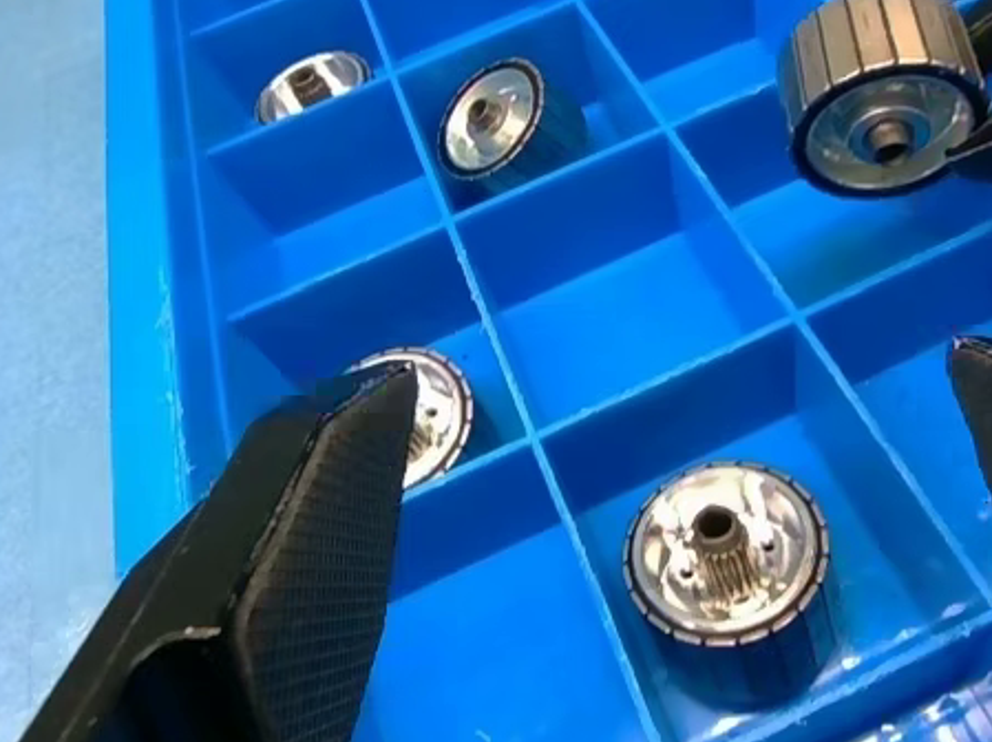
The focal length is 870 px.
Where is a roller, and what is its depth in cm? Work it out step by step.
Pixel: (727, 555)
Opposite edges: (715, 462), (744, 708)
Size in the image = √((744 − 715)² + (708 − 462)²) = 248 px
Real size ≈ 4.5 cm
Depth = focal length × real size / size in the image = 870 × 4.5 / 248 = 15.8 cm
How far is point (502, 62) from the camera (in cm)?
22.9
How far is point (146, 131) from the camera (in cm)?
20.9
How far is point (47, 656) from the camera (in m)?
0.21
